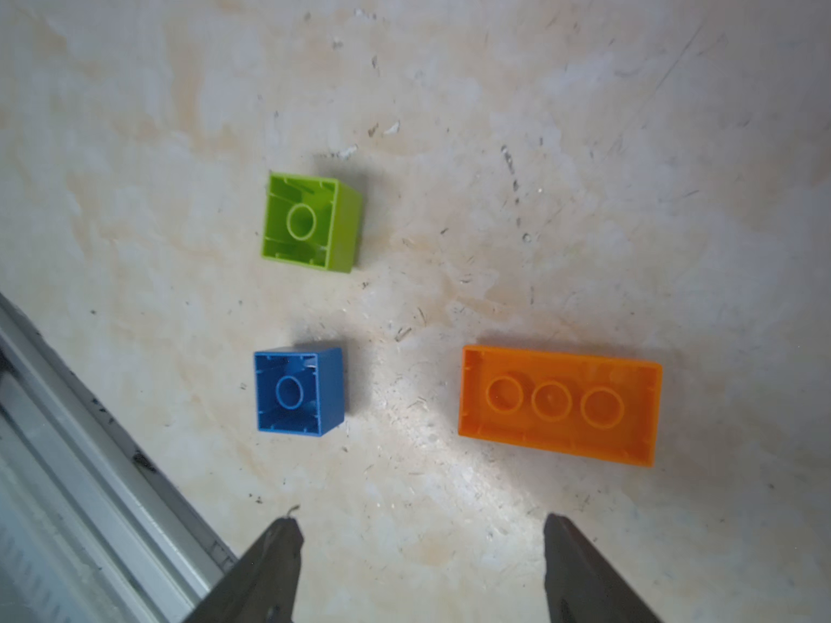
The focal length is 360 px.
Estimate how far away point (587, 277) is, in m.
0.131
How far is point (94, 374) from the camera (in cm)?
21.5
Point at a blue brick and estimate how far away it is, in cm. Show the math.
Location: (298, 375)
Endpoints: (256, 393), (344, 390)
Size in pixels = sqrt((344 - 256)^2 + (393 - 390)^2) = 88 px
True size ≈ 3.6 cm
Distance = focal length * true size / size in pixels = 360 * 3.6 / 88 = 14.7 cm
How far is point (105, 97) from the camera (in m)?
0.199
